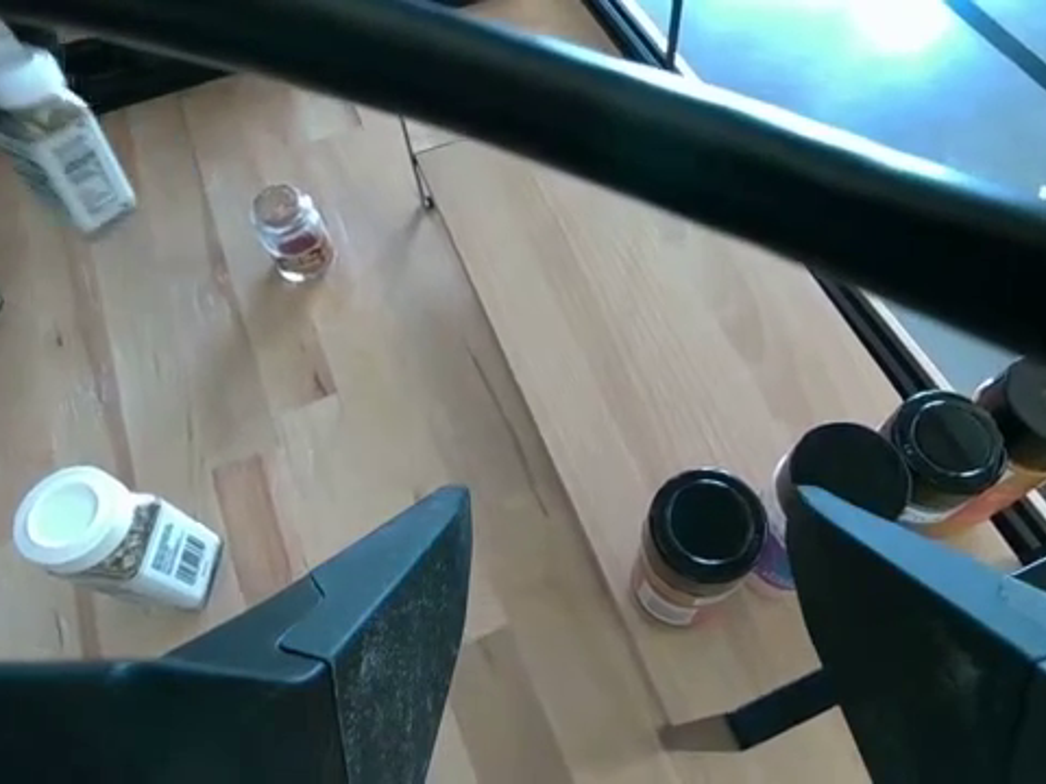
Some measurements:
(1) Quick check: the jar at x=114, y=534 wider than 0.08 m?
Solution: no
